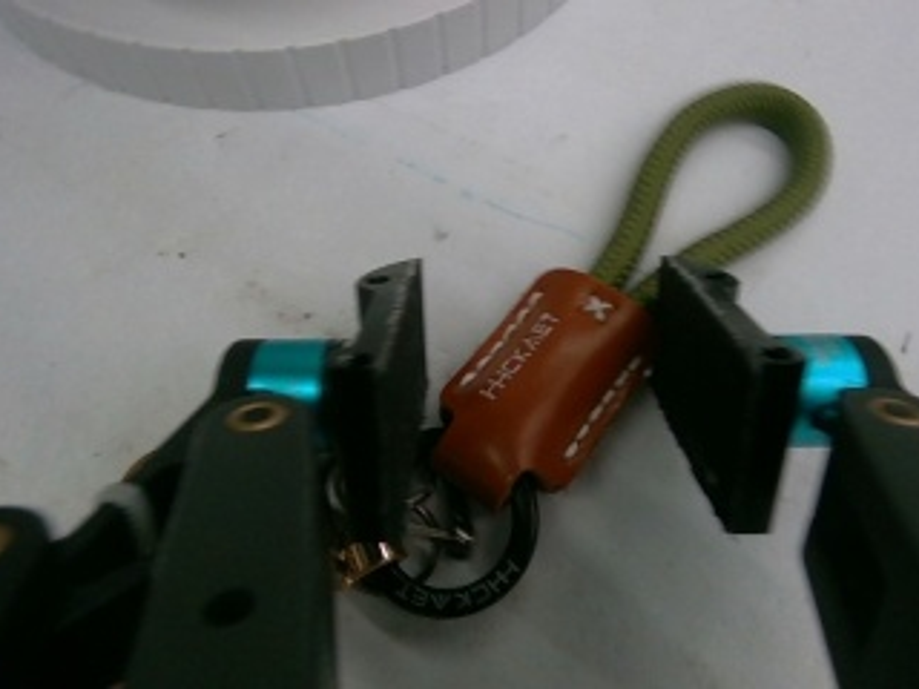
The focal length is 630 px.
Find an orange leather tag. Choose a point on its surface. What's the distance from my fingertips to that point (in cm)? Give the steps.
Where the fingertips would meet: at (539, 380), depth ~ 11.2 cm
Orange leather tag: at (535, 394), depth ~ 9.5 cm
Ahead = object depth - fingertip depth = 9.5 - 11.2 = -1.7 cm
Right of the fingertips ~ -0.2 cm
Down from the fingertips ~ 0.1 cm
Total distance = sqrt(ahead**2 + right**2 + down**2) = sqrt((-1.7)**2 + (-0.2)**2 + 0.1**2) = 1.7 cm
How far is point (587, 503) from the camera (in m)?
0.10
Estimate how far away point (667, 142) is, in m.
0.12
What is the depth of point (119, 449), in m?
0.10
